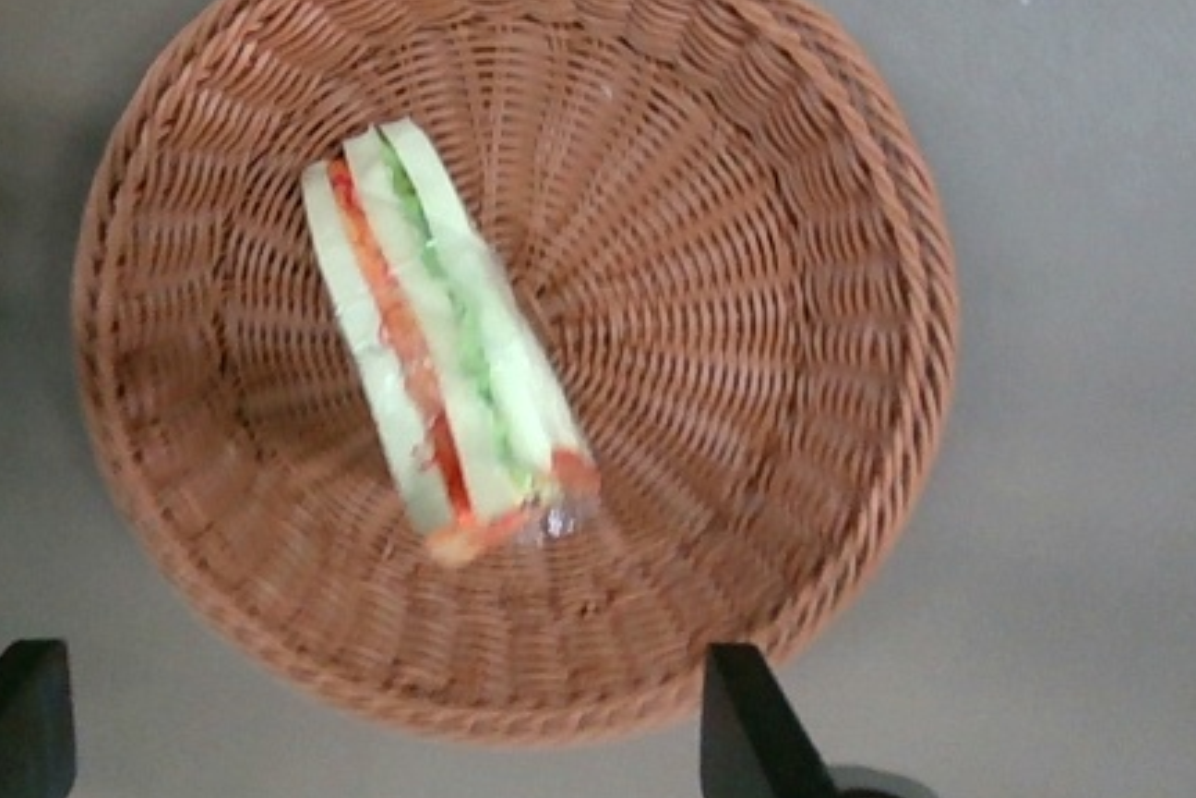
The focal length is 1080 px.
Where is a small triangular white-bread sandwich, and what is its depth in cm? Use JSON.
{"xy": [483, 444], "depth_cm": 29.8}
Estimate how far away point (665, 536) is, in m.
0.410
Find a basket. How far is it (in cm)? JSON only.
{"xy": [685, 162], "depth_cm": 37.9}
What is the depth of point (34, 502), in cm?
44.1
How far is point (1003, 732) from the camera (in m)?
0.434
